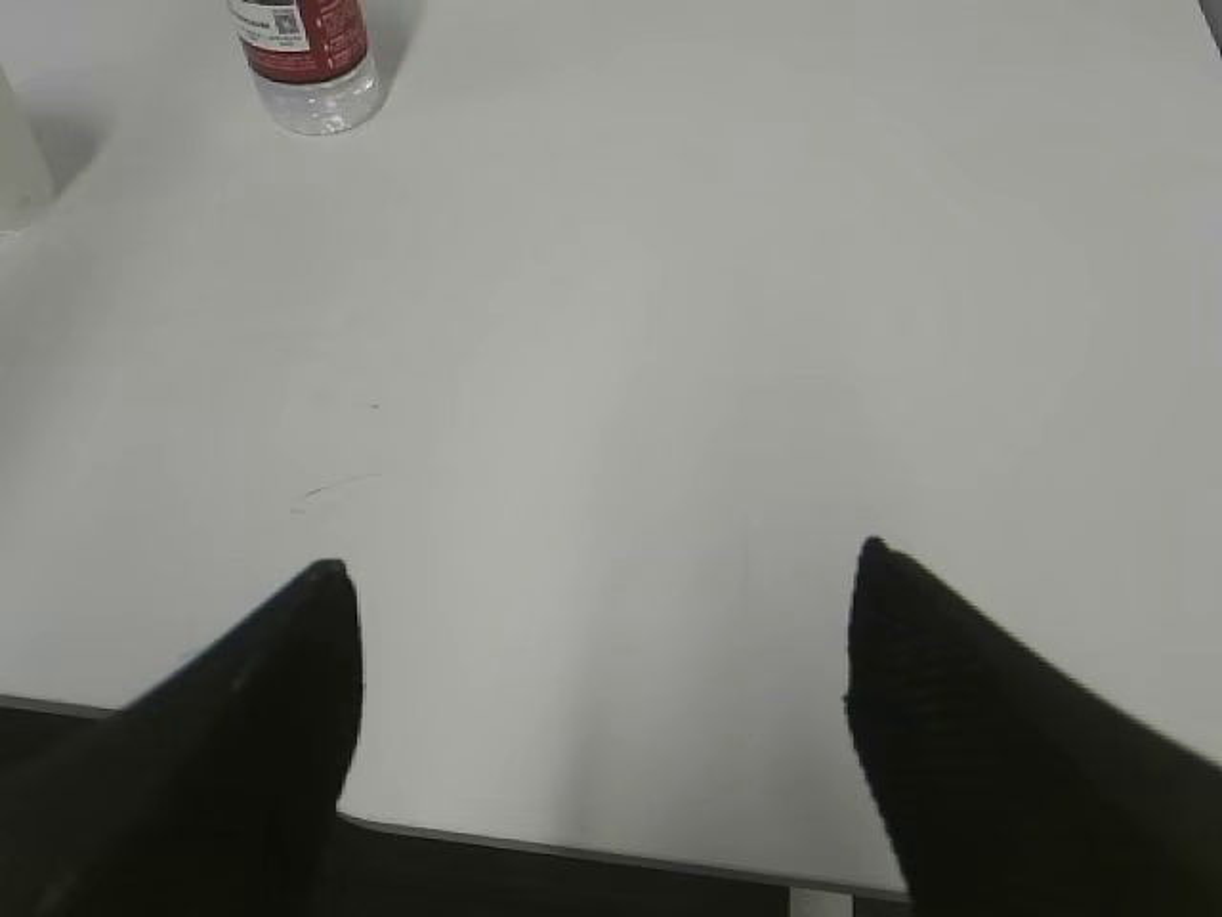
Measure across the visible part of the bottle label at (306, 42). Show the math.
True size ≈ 6.0 cm
Endpoints: (243, 42), (367, 42)
Size in the image = 367 - 243 = 124 px
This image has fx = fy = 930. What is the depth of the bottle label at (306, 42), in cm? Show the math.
Depth = focal length · true size / size in the image = 930 · 6.0 / 124 = 45.0 cm
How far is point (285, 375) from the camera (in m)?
0.42
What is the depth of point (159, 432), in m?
0.40
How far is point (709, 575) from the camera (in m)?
0.37
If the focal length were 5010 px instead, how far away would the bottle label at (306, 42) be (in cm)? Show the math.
Depth = focal length · true size / size in the image = 5010 · 6.0 / 124 = 242.4 cm
